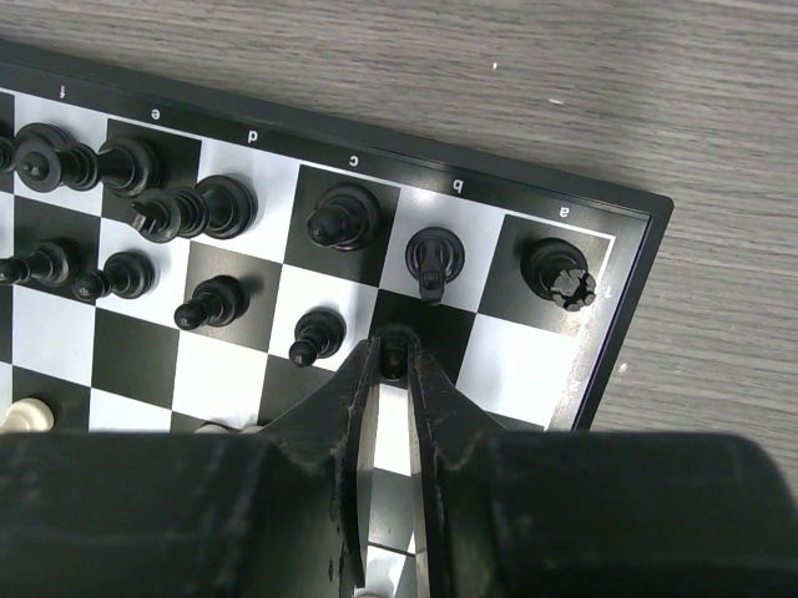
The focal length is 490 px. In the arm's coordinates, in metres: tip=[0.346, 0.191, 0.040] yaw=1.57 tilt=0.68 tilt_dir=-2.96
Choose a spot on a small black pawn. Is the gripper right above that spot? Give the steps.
Small black pawn: pixel (319, 330)
Spot straight below the gripper: (391, 357)
Offset right in the image ≈ -0.022 m
Offset up in the image ≈ 0.008 m
Image right, in the arm's axes = (cos(yaw), sin(yaw)) = (cos(1.57), sin(1.57)) = (0.001, 1.000)
Image up, in the arm's axes = (-sin(yaw), cos(yaw)) = (-1.000, 0.001)
Move = offset right × image right + offset up × image up = -0.022 × (0.001, 1.000) + 0.008 × (-1.000, 0.001) = (-0.008, -0.022) m
New position = tip + move = (0.346, 0.191) + (-0.008, -0.022) = (0.338, 0.169) m
Length of the move = √((-0.008)² + (-0.022)²) = 0.023 m
Lined up (within 0.02 m)? 0.023 ≥ 0.02, so no
